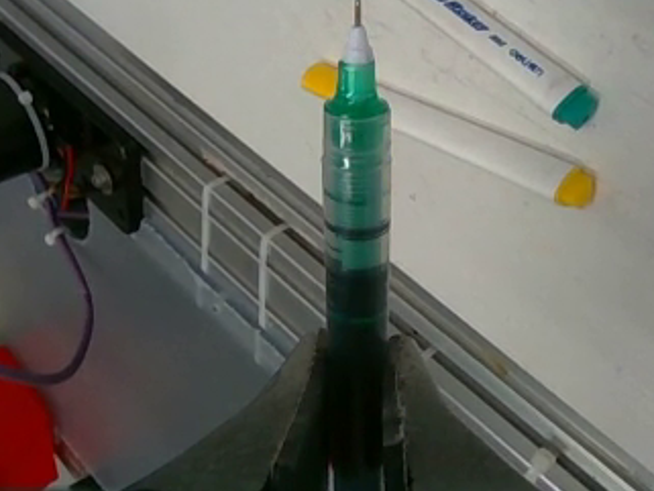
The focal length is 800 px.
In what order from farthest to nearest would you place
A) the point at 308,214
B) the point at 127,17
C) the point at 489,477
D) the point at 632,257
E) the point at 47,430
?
the point at 47,430, the point at 127,17, the point at 308,214, the point at 632,257, the point at 489,477

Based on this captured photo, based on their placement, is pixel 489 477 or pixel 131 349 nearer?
pixel 489 477

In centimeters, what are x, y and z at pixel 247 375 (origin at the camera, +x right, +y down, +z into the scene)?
(-4.6, 7.7, 47.7)

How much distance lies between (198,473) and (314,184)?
267 millimetres

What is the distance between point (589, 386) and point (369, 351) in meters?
0.167

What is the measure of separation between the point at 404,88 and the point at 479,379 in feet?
0.407

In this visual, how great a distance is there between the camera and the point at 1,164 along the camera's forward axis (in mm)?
495

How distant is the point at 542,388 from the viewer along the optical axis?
0.296m

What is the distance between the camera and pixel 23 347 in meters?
0.858

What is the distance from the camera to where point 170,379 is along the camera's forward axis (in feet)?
1.892

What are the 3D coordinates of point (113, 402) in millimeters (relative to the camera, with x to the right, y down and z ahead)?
(-184, 136, 706)

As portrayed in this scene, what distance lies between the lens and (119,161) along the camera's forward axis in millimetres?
471

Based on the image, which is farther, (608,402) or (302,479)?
(608,402)

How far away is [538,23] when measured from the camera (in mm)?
230

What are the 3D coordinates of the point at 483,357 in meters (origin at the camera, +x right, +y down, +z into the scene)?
(0.063, 0.045, 0.316)

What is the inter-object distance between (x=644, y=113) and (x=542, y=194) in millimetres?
39

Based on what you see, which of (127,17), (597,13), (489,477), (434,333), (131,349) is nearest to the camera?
(489,477)

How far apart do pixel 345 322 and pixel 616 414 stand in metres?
0.175

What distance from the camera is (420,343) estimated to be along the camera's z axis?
1.146 ft

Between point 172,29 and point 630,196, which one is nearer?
point 630,196

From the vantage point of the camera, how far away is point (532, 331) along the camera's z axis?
0.923ft

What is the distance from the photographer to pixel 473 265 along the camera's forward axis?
0.959ft

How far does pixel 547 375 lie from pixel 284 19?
6.70 inches
